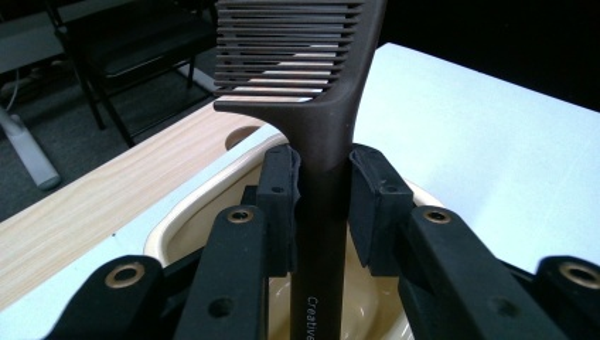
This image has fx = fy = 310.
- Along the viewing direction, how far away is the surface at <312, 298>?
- 111mm.
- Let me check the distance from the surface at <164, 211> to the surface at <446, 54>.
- 1109mm.
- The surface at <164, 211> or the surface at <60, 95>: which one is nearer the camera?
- The surface at <164, 211>.
